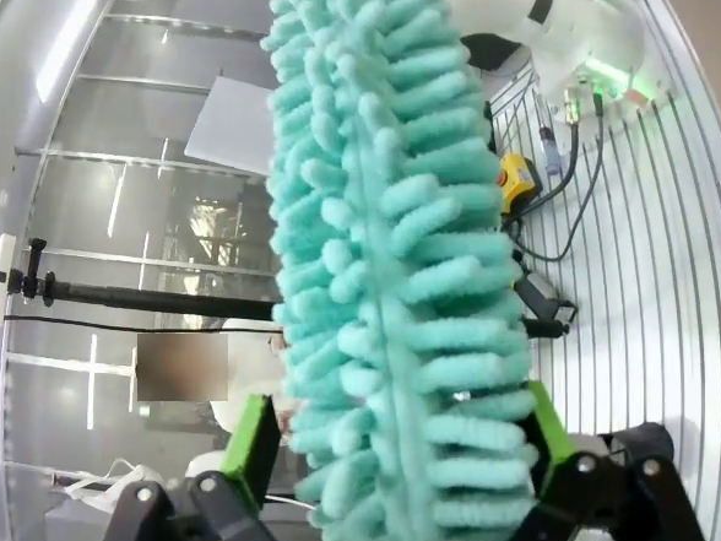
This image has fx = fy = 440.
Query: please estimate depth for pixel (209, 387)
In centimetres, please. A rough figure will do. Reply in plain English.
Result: Pixel (209, 387) sits 138 cm from the camera.
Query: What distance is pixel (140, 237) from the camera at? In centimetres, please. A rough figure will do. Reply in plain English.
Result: The depth of pixel (140, 237) is 238 cm.
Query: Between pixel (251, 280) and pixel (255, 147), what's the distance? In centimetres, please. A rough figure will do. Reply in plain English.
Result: The 3D distance between pixel (251, 280) and pixel (255, 147) comes to 205 cm.
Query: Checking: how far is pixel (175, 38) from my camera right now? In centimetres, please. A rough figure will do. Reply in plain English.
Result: Measured from the camera, pixel (175, 38) is 277 cm away.
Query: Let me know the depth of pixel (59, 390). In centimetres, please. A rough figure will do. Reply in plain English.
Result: The camera sees pixel (59, 390) at a depth of 201 cm.
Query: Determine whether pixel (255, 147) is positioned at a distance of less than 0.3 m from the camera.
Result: no
